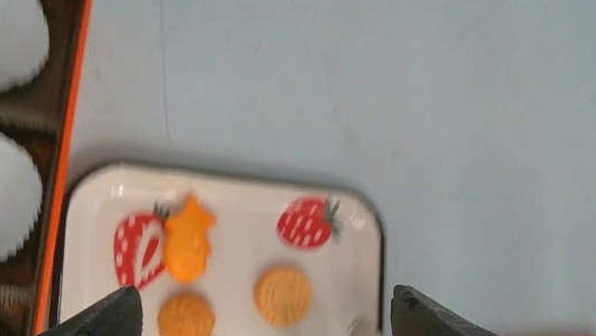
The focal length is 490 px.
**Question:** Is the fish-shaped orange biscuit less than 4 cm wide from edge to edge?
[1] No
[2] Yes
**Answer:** 2

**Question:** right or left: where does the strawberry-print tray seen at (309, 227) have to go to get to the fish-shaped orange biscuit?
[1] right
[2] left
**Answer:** 2

